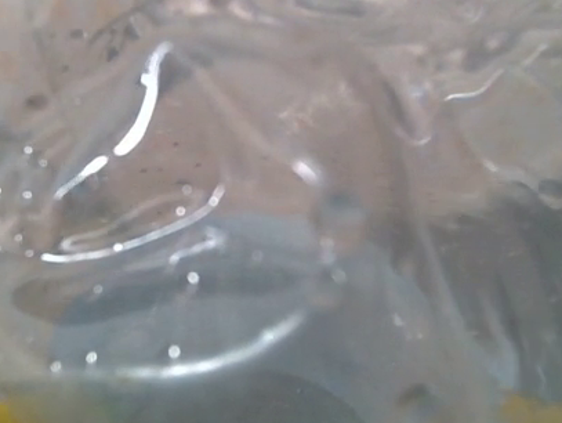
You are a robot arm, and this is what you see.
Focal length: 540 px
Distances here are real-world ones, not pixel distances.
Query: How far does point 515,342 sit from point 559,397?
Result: about 26 mm
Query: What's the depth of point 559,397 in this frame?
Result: about 204 mm
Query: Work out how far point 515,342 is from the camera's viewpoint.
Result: about 204 mm
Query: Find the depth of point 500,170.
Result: about 234 mm
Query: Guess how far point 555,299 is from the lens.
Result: about 213 mm
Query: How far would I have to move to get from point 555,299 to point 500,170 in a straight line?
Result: about 57 mm
